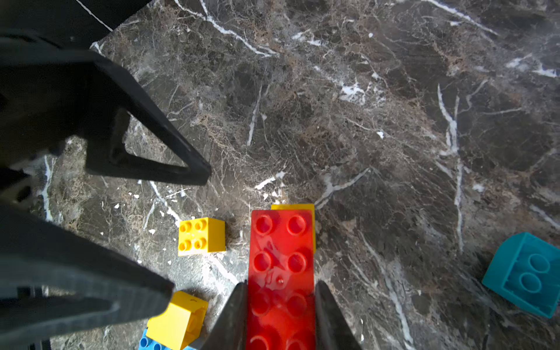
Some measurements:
sensor-to-spot at (352, 43) distance:
26.1 cm
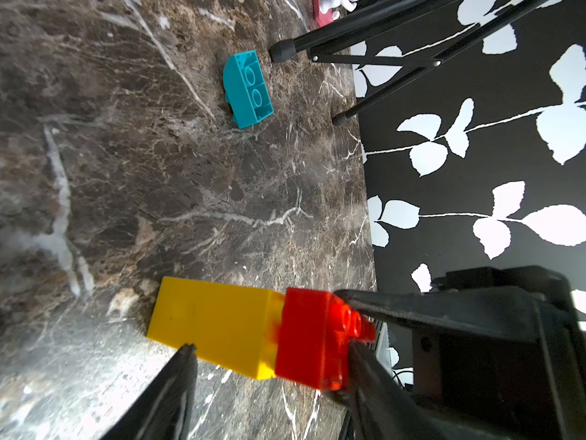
sensor-to-spot at (268, 190) distance:
24.7 cm
